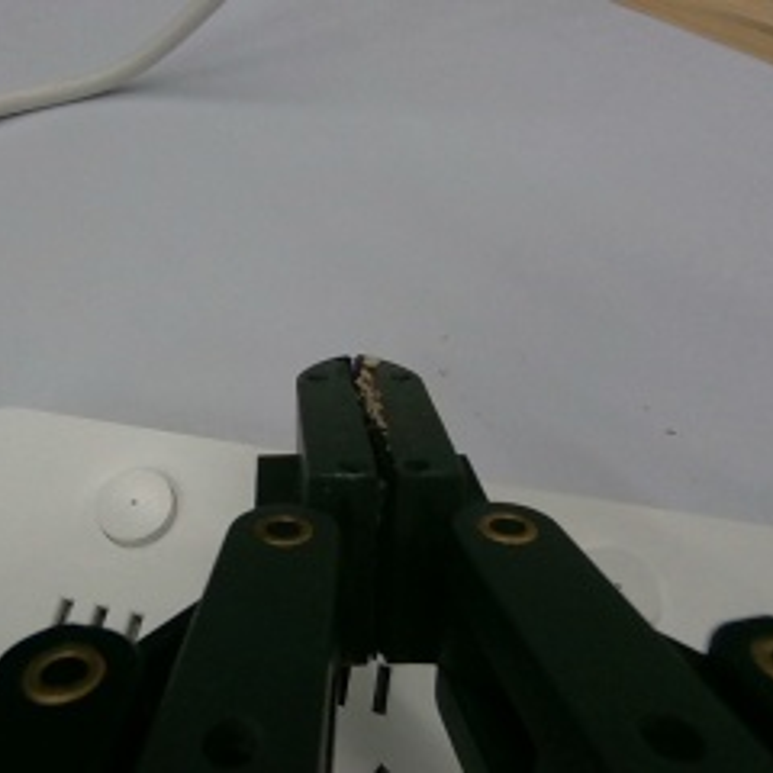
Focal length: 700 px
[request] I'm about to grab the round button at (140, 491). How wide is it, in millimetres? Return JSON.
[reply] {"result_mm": 14}
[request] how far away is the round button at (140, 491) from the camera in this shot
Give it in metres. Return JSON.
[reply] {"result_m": 0.13}
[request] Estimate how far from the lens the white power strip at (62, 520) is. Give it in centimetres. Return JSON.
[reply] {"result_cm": 13}
